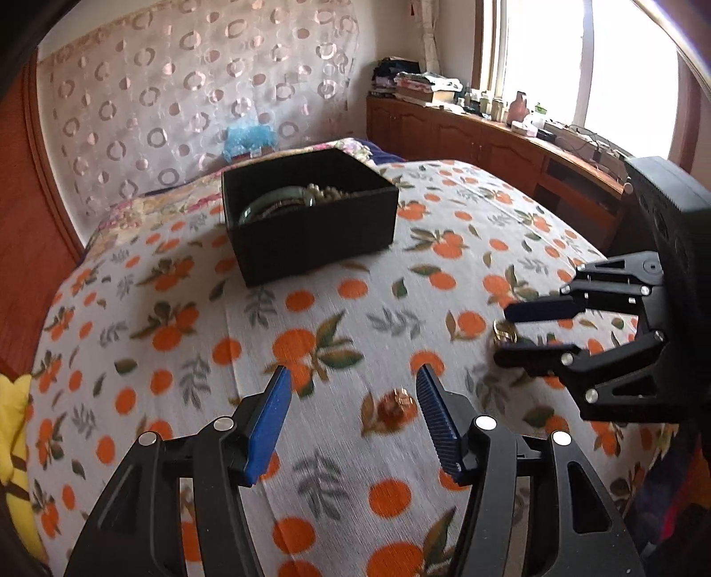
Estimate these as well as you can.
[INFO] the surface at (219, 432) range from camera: 2.7 in
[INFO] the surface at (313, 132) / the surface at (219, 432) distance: 85.8 in
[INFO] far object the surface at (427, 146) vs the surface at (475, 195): The surface at (427, 146)
